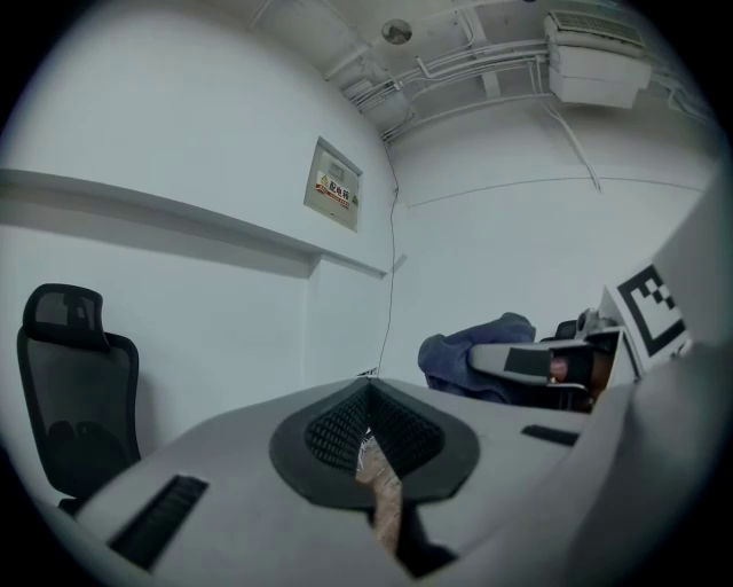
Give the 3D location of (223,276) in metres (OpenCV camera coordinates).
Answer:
(-0.636, -0.074, 0.642)

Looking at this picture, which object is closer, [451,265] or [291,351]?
[291,351]

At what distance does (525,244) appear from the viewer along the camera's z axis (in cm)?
93.5

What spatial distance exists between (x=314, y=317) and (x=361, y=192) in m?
0.992

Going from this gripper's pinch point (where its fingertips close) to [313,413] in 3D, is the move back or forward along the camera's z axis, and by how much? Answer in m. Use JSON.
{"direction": "back", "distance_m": 0.044}

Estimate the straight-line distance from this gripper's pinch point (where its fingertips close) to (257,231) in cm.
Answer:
81.9

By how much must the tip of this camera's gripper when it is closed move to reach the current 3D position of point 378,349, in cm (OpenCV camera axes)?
(9.1, 41.5, 130.3)

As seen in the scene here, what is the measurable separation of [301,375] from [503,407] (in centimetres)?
108.9

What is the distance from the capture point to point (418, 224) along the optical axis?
1412 millimetres

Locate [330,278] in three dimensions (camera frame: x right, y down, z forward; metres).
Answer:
(-0.216, -0.092, 1.010)

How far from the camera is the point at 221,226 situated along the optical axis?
1.956 feet

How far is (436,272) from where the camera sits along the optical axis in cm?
128.7

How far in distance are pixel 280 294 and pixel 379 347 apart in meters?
0.919

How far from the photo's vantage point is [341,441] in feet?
0.247

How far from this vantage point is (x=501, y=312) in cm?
99.9

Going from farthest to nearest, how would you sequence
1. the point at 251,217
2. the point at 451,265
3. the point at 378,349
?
the point at 378,349, the point at 451,265, the point at 251,217

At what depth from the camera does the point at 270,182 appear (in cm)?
65.0

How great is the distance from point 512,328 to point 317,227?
0.919 m

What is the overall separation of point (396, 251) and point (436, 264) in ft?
1.227

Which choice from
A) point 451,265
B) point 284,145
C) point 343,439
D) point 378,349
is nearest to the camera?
point 343,439

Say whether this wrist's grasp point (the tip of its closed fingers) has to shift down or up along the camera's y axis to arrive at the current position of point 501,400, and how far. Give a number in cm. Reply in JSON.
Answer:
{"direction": "down", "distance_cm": 4.0}

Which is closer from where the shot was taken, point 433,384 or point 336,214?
point 433,384

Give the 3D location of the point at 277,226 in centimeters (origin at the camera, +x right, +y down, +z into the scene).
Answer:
(-39.5, -29.8, 69.1)

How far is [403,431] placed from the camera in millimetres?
73

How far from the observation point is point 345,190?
1.120 metres

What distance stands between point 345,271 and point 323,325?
0.374 meters

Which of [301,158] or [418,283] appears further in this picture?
[418,283]
